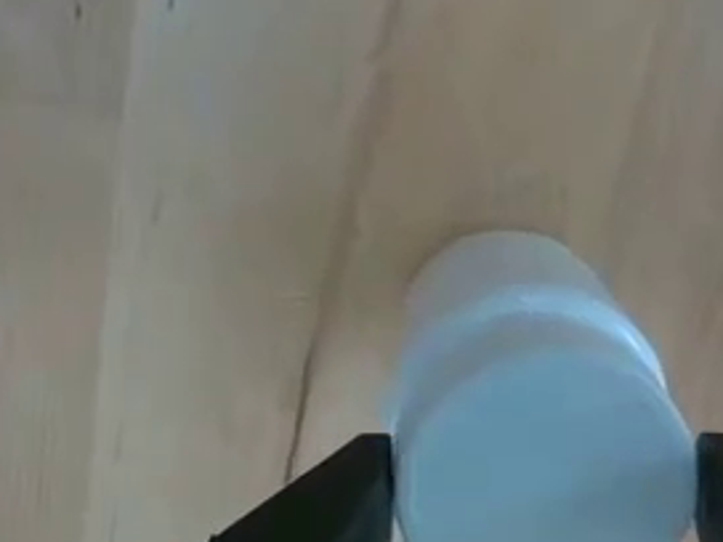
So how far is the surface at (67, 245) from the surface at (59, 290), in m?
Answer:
0.009m
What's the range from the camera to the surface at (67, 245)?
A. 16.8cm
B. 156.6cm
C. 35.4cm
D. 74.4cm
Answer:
A
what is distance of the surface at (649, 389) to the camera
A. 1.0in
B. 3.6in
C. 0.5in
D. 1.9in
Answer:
B
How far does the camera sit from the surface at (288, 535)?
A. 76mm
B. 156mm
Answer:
A
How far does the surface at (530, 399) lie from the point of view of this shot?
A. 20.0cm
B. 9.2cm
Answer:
B
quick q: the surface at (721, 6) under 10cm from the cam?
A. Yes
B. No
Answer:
B
